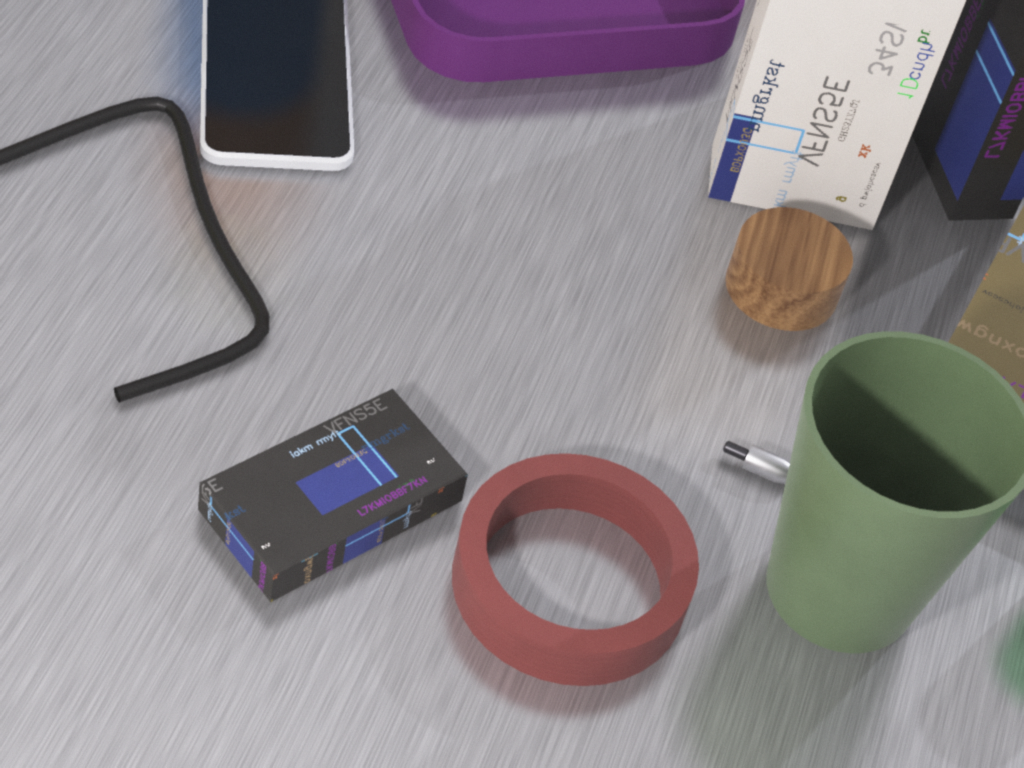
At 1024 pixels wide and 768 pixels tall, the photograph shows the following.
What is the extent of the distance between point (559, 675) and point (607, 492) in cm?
8.7

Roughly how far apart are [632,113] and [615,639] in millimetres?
333

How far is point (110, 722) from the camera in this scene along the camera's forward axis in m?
0.77

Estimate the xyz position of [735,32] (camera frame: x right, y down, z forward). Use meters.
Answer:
(0.116, -0.183, 1.075)

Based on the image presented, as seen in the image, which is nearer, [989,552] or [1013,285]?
[989,552]

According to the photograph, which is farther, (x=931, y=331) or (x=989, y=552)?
(x=931, y=331)

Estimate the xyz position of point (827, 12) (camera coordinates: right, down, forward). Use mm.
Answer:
(140, -164, 912)

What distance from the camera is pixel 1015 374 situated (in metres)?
0.92

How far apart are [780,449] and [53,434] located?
313 mm

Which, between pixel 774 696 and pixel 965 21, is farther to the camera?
pixel 965 21

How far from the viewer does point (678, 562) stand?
2.723ft

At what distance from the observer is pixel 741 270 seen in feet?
3.11

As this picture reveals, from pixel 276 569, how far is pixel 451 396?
0.440 ft

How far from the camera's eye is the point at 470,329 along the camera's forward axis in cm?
92.6

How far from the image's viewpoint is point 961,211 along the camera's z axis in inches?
39.99

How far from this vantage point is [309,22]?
103.1 cm

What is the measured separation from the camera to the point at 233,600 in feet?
2.67
